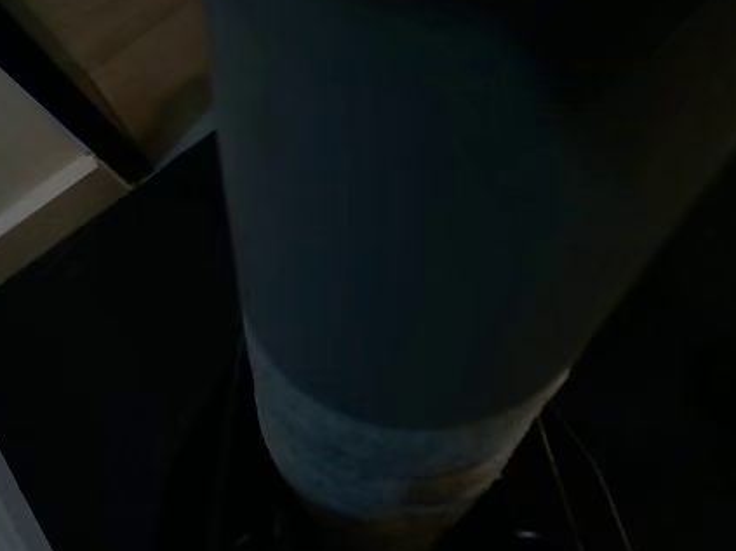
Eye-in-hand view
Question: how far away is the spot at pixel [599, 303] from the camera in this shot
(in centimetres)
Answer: About 5.4 centimetres from the camera.

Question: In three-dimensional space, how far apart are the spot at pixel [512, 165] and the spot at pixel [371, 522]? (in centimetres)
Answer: Straight line: 3.8 centimetres.

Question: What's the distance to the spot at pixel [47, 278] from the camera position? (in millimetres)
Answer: 705 millimetres, roughly.

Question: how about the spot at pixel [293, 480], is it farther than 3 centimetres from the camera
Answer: Yes.

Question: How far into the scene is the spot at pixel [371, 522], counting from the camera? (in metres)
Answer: 0.067 metres from the camera.

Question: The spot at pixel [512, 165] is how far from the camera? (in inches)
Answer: Around 1.8 inches.

